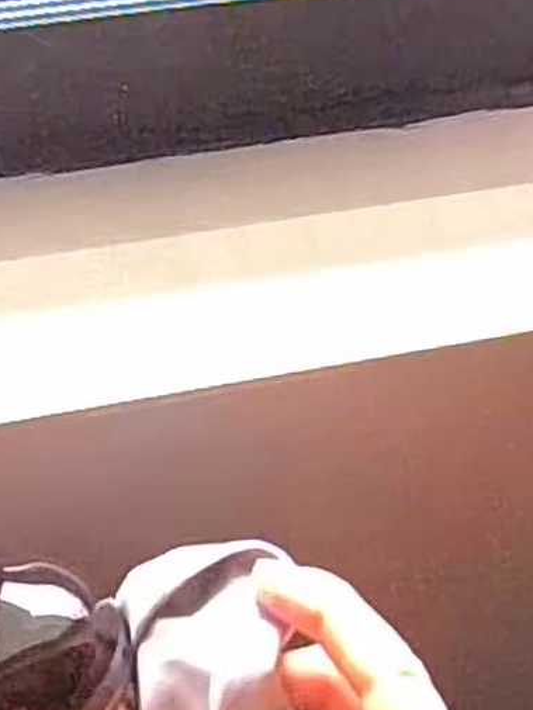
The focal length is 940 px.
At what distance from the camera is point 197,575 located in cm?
24.5

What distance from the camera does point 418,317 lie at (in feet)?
1.175

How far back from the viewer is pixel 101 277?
1.271 feet

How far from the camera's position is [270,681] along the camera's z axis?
0.735 feet

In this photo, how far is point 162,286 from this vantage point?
38.6 cm

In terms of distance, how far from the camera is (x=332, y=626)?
0.721 ft

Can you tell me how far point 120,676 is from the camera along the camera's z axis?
0.231 m

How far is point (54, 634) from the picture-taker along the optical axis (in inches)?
9.07
